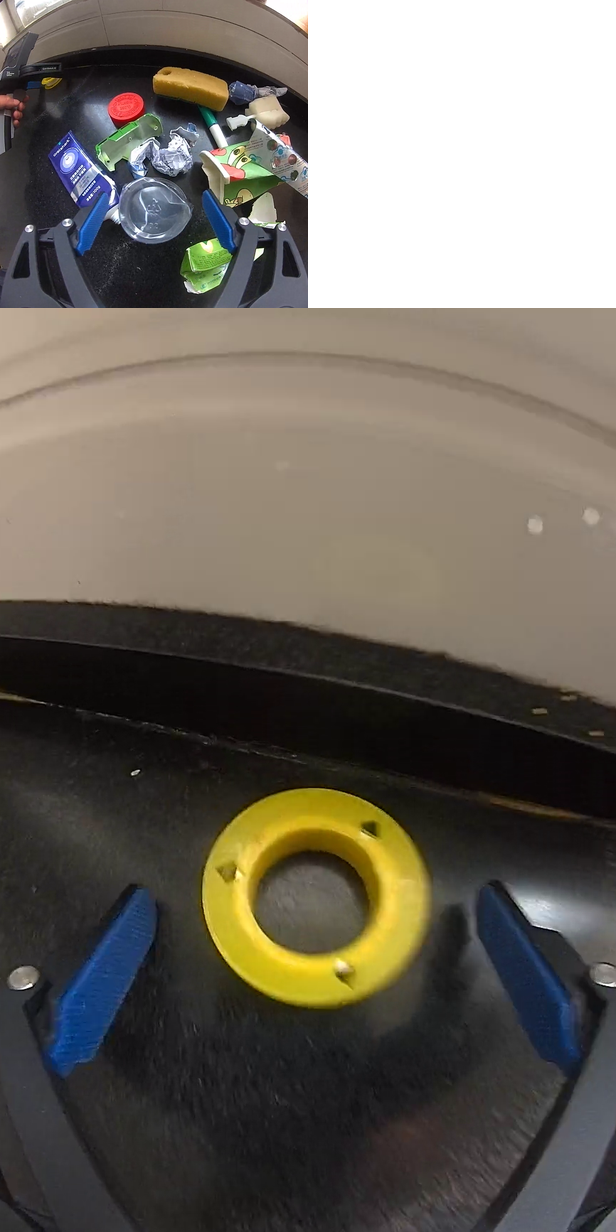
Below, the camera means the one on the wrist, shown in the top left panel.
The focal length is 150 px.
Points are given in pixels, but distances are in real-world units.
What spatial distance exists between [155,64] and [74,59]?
0.631ft

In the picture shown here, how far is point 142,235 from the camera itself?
80 millimetres

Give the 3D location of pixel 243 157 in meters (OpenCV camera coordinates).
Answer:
(0.085, 0.003, 0.118)

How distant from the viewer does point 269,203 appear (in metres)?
0.12

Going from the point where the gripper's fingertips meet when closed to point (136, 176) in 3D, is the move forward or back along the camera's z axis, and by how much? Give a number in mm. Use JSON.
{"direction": "forward", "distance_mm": 22}

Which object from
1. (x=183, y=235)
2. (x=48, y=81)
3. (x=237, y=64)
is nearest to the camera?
(x=183, y=235)

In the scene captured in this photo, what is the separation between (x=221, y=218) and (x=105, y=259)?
13.6cm

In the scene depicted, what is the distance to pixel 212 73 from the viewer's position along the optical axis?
220 mm

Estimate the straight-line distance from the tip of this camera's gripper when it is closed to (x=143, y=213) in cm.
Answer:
4.4

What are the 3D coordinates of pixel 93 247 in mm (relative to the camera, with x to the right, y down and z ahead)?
(-71, 108, 134)

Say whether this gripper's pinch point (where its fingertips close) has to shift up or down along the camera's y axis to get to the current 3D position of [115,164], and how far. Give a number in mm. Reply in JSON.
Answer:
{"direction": "up", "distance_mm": 26}

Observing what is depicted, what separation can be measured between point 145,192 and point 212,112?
0.16m

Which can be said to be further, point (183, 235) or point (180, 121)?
point (180, 121)

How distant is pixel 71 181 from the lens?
149mm

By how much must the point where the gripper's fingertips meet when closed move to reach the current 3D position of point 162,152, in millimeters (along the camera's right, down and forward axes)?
(6, -39, 18)

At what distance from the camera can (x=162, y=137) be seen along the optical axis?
183 millimetres

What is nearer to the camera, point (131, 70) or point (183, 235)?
point (183, 235)

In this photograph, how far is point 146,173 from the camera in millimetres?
165

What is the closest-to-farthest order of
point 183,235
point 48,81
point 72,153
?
point 183,235 → point 72,153 → point 48,81

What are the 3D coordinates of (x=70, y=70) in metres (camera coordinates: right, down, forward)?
(-0.205, -0.204, 0.268)

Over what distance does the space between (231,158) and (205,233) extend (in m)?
0.09

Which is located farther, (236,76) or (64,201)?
(236,76)

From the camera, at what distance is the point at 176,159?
138 mm

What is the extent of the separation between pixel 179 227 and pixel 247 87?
0.705ft

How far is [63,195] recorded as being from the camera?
0.519ft

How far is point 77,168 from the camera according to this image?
155 mm

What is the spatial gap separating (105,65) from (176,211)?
0.31m
